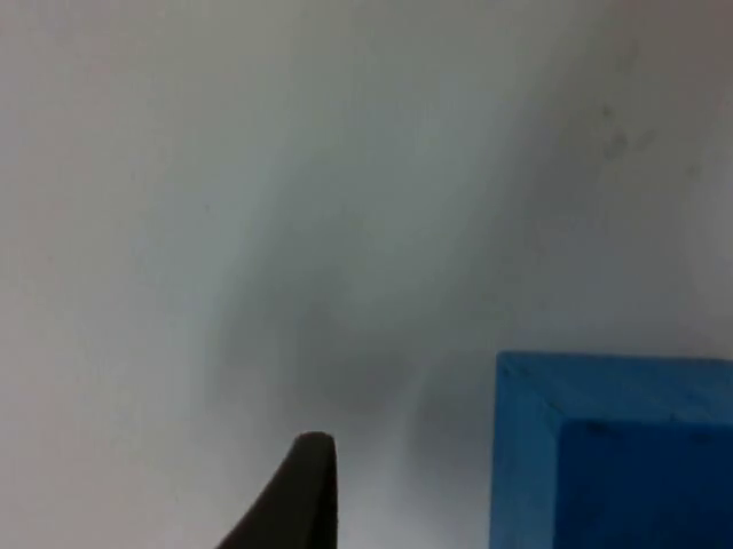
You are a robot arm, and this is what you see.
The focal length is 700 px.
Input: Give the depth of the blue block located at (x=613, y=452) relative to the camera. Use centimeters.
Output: 9.8
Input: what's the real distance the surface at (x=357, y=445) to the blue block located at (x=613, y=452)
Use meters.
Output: 0.065
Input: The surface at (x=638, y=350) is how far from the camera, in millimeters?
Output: 147
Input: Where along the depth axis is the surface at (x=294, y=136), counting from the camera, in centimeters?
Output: 14.6
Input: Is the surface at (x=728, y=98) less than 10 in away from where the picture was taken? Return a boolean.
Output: true
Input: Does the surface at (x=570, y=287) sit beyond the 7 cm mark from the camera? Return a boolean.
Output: true
